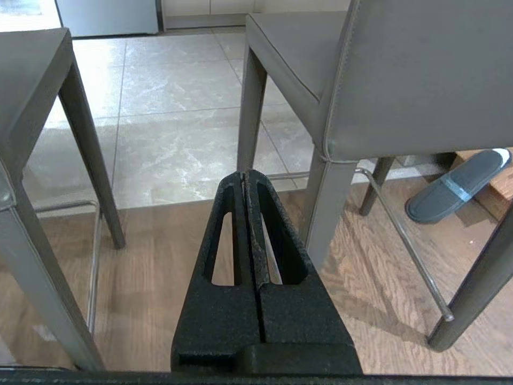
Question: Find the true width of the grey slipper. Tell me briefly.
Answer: That'd be about 0.095 m.

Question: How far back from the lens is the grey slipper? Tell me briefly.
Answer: 0.960 m.

